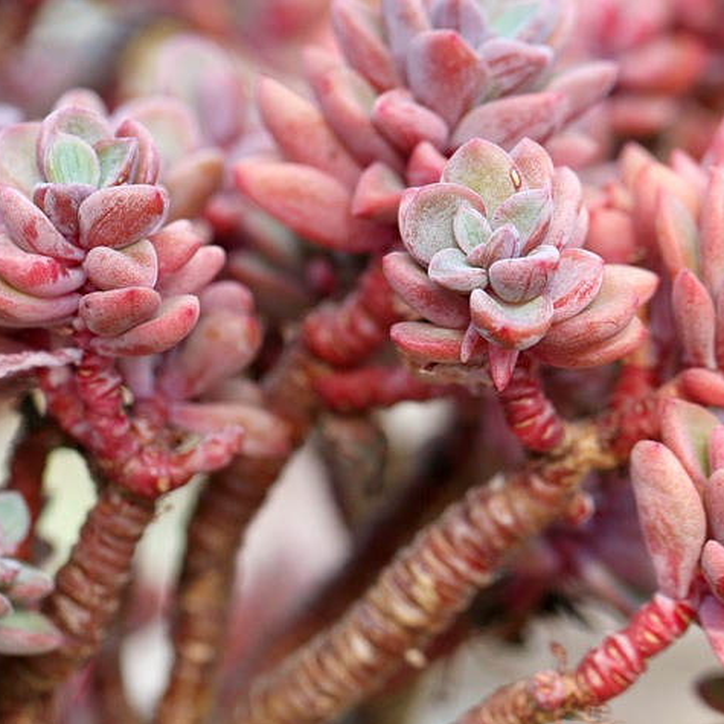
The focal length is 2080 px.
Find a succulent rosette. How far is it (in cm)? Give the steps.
Pixel: (413, 96)
Opposite edges: (253, 198), (569, 3)
Apparent size = sqrt((569 - 253)^2 + (198 - 3)^2) = 371 px
True size: about 3.2 cm
Depth = focal length * true size / apparent size = 2080 * 3.2 / 371 = 17.9 cm
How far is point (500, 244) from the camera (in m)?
0.16
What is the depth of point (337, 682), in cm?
18.9
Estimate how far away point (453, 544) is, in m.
0.18
